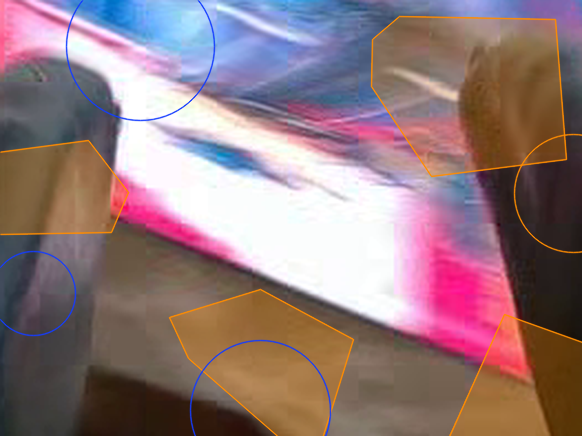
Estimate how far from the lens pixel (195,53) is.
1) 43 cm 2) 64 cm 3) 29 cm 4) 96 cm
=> 3
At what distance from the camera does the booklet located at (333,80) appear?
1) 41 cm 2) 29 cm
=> 2
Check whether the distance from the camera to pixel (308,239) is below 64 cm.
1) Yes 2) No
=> 1
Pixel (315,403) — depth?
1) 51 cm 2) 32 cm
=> 2
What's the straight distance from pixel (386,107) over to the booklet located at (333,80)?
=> 2 cm
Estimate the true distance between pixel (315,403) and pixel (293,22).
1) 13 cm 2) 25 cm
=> 1
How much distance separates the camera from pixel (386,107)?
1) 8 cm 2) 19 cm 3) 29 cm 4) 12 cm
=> 3
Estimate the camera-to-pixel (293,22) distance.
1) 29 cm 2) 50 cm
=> 1
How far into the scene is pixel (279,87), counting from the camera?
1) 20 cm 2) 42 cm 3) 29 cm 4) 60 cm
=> 3
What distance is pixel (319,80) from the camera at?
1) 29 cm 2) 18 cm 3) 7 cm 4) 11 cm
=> 1
